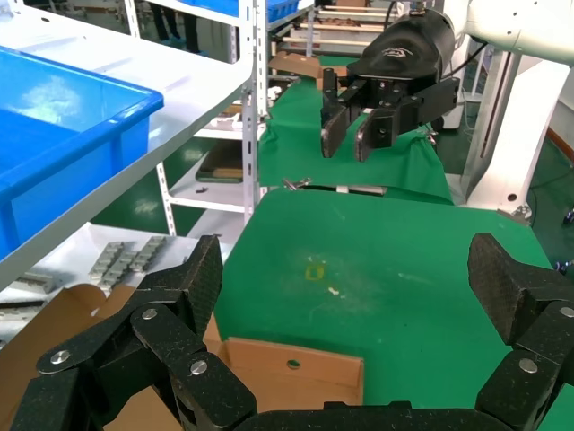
Of the pair the spot at pixel (x=71, y=54) and the spot at pixel (x=8, y=50), the one farther out is the spot at pixel (x=71, y=54).
From the look of it, the spot at pixel (x=414, y=287) is 639 mm from the camera.
Straight-line distance, the spot at pixel (x=130, y=280) to the spot at pixel (x=414, y=287): 568 mm.
The spot at pixel (x=479, y=379) appears at a camera distance of 496 mm.
Given the spot at pixel (x=55, y=88) and the spot at pixel (x=132, y=248), the farther one from the lens is the spot at pixel (x=132, y=248).
The estimated depth of the spot at pixel (x=130, y=280) from the camera is 828 mm.
Taking depth into account, the spot at pixel (x=132, y=248) and the spot at pixel (x=71, y=54) are 433 mm apart.
A straight line from the spot at pixel (x=479, y=379) to the spot at pixel (x=8, y=50) would be 667 mm long.
